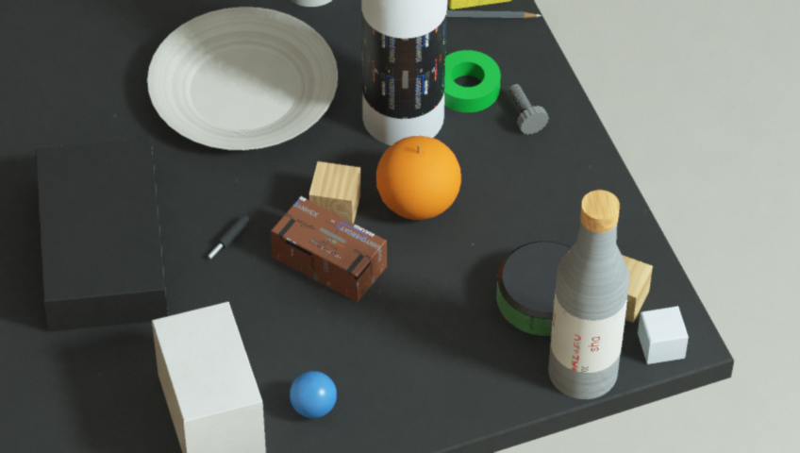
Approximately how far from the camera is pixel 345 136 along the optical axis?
241.0 centimetres

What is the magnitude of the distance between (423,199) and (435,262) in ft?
0.197

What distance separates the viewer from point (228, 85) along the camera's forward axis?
244.3cm

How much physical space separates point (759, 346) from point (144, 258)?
1.346 meters

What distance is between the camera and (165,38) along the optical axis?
2485 millimetres

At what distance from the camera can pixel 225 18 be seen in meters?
2.476

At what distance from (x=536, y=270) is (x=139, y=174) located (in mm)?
367

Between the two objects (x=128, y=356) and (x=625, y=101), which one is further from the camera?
(x=625, y=101)

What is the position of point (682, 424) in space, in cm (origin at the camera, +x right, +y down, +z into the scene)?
(36.4, 25.4, 333.2)

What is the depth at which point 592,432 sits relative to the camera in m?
3.323

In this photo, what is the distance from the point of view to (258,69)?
245.5 centimetres

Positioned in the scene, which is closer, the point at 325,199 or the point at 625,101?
the point at 325,199

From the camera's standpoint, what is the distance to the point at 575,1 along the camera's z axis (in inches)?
149.14

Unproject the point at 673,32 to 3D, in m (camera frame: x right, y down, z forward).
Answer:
(0.396, -0.281, 3.751)

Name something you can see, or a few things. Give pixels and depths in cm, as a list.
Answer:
- cube (337, 189): 232.1 cm
- ball (313, 394): 218.7 cm

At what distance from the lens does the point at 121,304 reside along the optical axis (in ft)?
7.387

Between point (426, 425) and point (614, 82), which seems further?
point (614, 82)

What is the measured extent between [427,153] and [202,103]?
24.8cm
